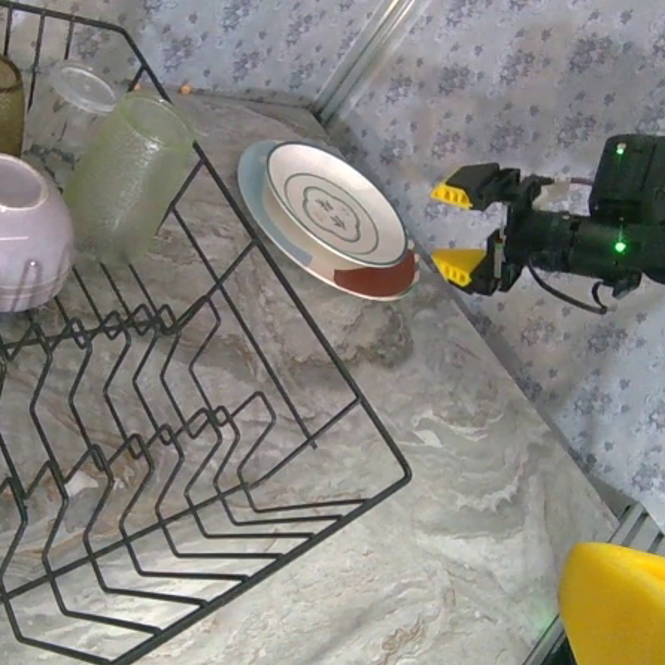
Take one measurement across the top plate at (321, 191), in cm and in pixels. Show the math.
Actual span: about 20.2 cm
Opposite edges: (277, 146), (394, 263)
Span in pixels = sqrt((394 - 277)^2 + (263 - 146)^2) = 165 px
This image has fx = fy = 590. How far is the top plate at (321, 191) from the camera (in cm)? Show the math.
Depth = focal length * actual span / span in pixels = 590 * 20.2 / 165 = 72.2 cm
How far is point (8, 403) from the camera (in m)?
0.389
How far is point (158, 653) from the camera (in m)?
0.350
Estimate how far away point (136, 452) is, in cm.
41.9
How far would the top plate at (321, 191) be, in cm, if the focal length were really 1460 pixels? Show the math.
Depth = focal length * actual span / span in pixels = 1460 * 20.2 / 165 = 178.7 cm
